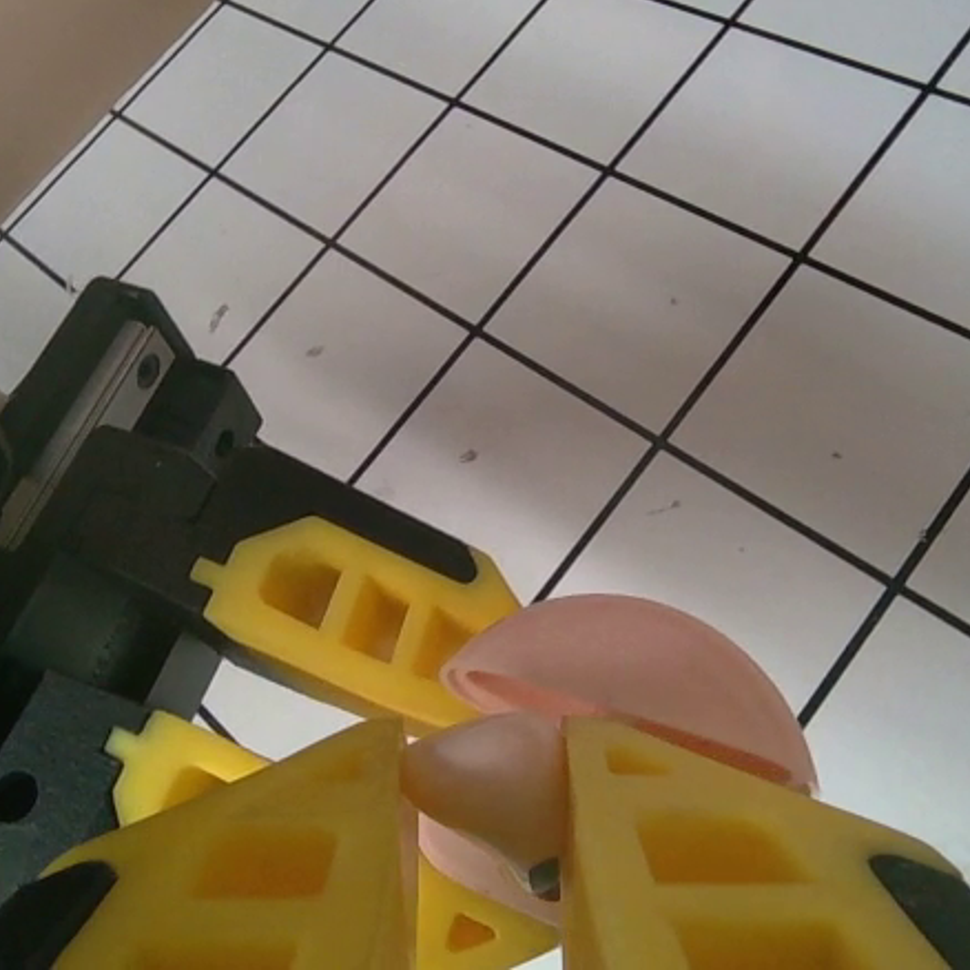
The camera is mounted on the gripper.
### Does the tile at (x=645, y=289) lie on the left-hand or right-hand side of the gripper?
Right

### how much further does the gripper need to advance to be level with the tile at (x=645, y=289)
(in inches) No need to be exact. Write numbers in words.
Twelve inches

